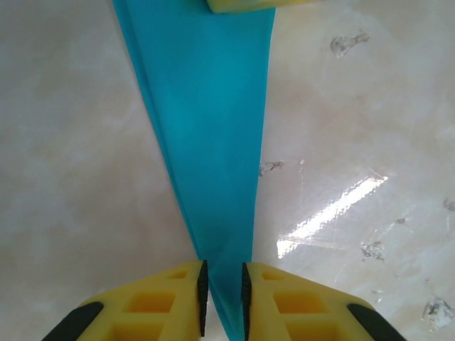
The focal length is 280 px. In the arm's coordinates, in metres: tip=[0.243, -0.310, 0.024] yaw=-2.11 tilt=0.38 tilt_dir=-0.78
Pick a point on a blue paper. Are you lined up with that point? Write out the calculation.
Blue paper: pixel (201, 60)
Spot straight below the gripper: (222, 261)
Error right in the picture ≈ -0.007 m
Error up in the picture ≈ 0.073 m
Picture right, in the arm's axes = (cos(yaw), sin(yaw)) = (cos(-2.11), sin(-2.11)) = (-0.513, -0.858)
Picture up, in the arm's axes = (-sin(yaw), cos(yaw)) = (0.858, -0.513)
Move = error right · picture right + error up · picture up = -0.007 · (-0.513, -0.858) + 0.073 · (0.858, -0.513) = (0.066, -0.031) m
Goal = tip + move = (0.243, -0.310) + (0.066, -0.031) = (0.309, -0.341) m
Length of the move = √(0.066² + (-0.031)²) = 0.073 m
Lined up (within 0.02 m)? 0.073 ≥ 0.02, so no
